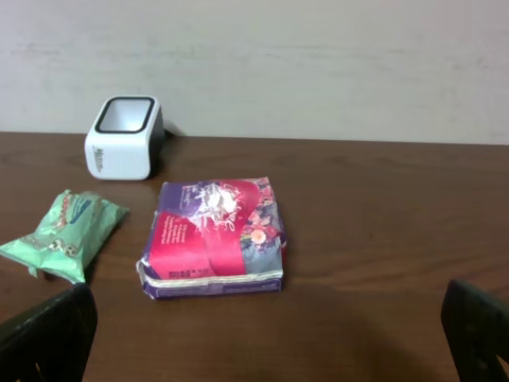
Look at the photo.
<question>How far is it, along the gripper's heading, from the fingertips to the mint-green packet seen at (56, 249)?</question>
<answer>0.186 metres</answer>
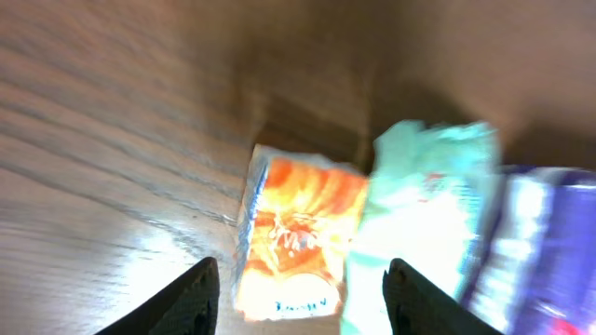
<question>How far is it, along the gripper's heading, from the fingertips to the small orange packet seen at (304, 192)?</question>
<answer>0.037 metres</answer>
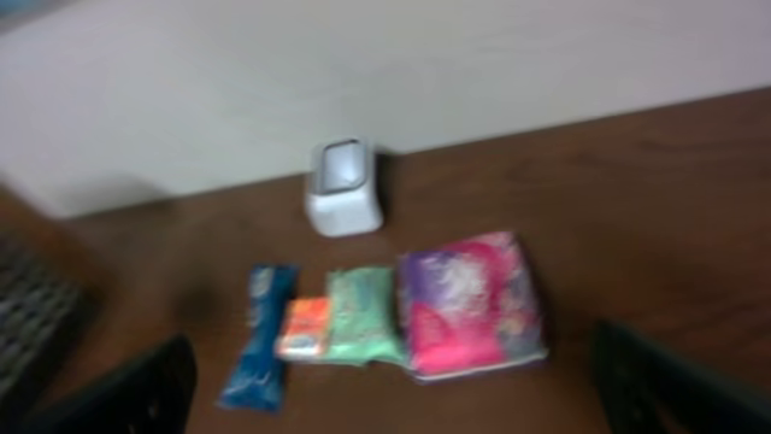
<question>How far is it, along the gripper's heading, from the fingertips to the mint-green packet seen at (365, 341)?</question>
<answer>0.234 metres</answer>
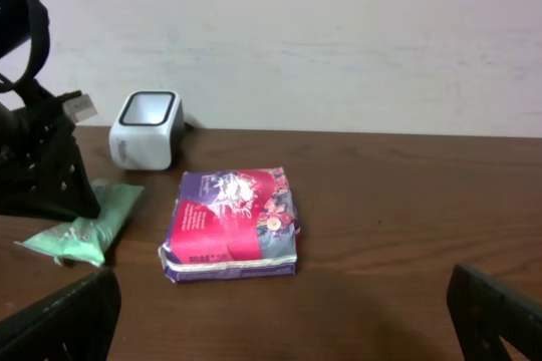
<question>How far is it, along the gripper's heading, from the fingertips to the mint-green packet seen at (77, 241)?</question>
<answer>0.183 metres</answer>
